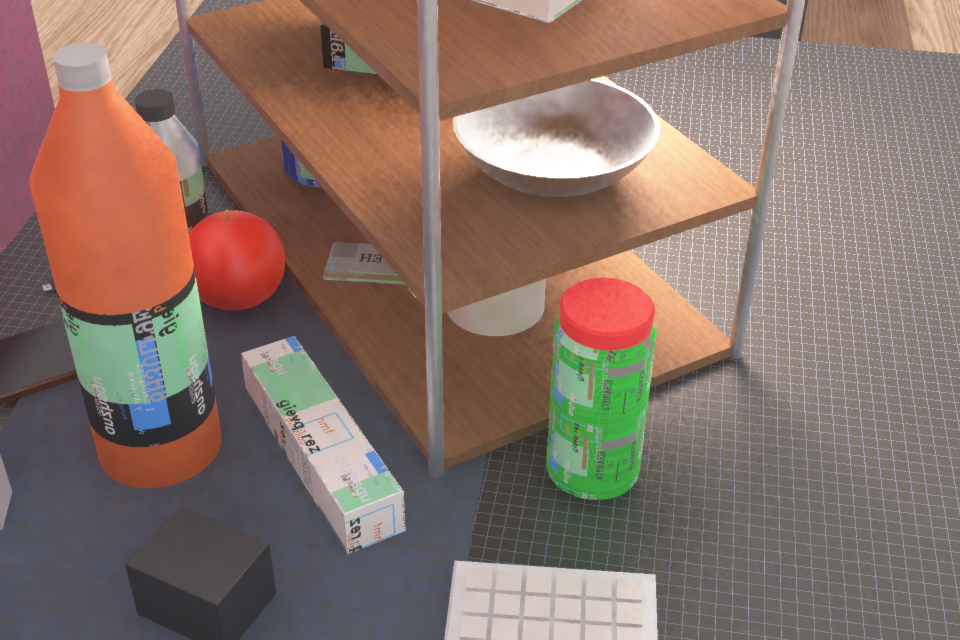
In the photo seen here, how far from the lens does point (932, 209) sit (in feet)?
3.853

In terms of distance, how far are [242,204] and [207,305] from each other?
0.137 m

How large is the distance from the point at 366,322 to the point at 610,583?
32.2cm

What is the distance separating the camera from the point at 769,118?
2.860ft

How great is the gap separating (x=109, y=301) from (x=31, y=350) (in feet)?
0.794

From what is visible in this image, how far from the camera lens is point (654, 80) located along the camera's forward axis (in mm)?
1367

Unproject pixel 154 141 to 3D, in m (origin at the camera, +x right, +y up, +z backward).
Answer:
(-0.197, 0.108, -0.768)

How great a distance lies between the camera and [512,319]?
39.34 inches

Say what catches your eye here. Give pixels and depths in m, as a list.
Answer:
- jar (600, 387): 0.812 m
- box (324, 445): 0.866 m

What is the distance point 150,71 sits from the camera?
4.507 feet

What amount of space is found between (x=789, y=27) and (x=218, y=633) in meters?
0.527

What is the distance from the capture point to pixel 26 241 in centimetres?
112.3

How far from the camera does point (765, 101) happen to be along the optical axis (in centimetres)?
133.2

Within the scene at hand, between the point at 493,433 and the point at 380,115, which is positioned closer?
the point at 493,433

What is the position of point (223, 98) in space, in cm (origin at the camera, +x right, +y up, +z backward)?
(-26.9, 23.2, -132.8)

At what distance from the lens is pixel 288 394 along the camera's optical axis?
90.7cm

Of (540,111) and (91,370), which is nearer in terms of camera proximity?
(91,370)

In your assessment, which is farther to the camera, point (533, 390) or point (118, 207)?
point (533, 390)
